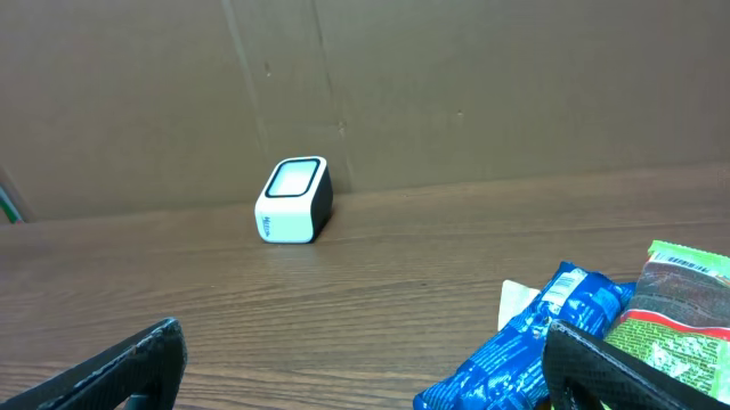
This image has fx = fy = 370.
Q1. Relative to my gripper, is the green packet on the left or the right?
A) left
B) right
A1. B

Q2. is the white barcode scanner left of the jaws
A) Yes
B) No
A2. A

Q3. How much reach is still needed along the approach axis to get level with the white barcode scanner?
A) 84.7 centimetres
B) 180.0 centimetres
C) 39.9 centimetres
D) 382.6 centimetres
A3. C

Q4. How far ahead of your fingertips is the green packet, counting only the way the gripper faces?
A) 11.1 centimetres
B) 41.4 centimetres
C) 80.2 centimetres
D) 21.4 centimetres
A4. A

